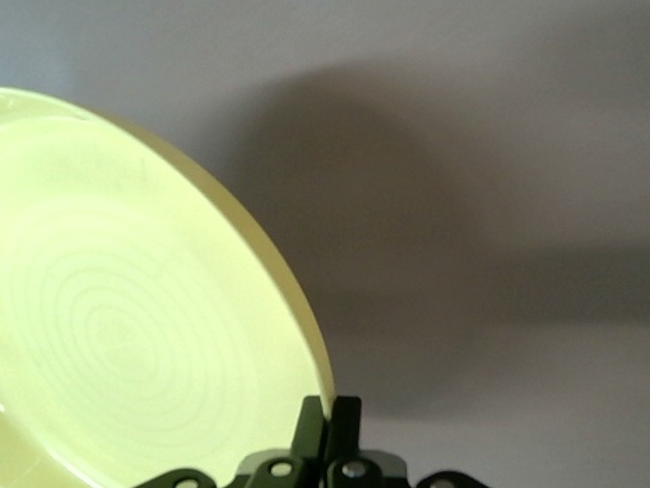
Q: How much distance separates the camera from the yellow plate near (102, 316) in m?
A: About 0.194 m
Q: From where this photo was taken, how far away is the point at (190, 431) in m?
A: About 0.199 m
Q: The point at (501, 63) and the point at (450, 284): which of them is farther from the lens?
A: The point at (450, 284)
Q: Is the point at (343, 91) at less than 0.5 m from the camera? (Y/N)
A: Y
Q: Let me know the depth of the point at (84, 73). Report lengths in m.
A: About 0.287 m
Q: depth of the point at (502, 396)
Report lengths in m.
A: About 0.266 m
